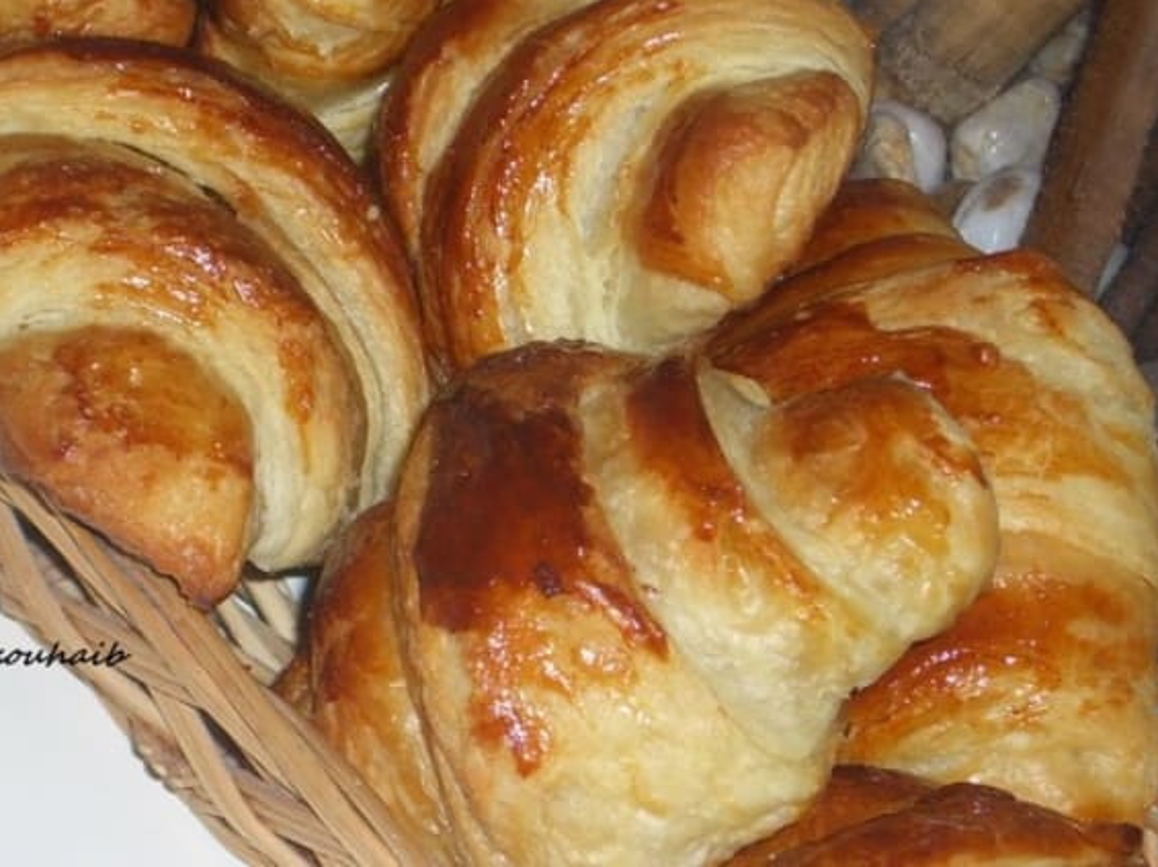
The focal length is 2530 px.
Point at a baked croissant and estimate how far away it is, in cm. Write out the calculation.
Pixel: (1046, 476)
Edge pixels: (886, 181), (1113, 820)
Apparent size = √((1113 − 886)² + (820 − 181)²) = 678 px
True size ≈ 9.5 cm
Distance from the camera = focal length × true size / apparent size = 2530 × 9.5 / 678 = 35.4 cm
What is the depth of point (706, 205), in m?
0.365
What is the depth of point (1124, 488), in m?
0.355
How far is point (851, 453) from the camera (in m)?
0.322
